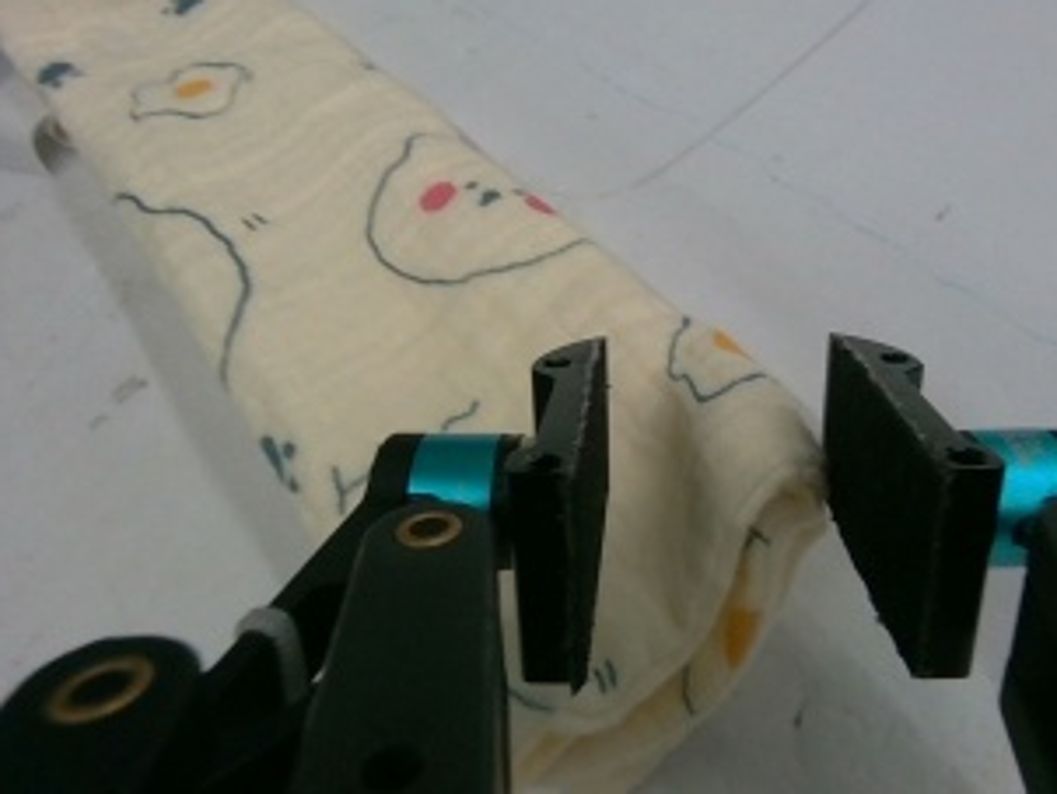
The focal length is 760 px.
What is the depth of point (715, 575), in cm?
8.7
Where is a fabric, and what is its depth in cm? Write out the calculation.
Location: (379, 278)
Opposite edges: (253, 429), (536, 196)
Size in the image = √((536 − 253)² + (429 − 196)²) = 367 px
Physical size ≈ 6.3 cm
Distance from the camera = focal length × physical size / size in the image = 760 × 6.3 / 367 = 13.0 cm
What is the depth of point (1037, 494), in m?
0.073
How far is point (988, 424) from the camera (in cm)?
12.9
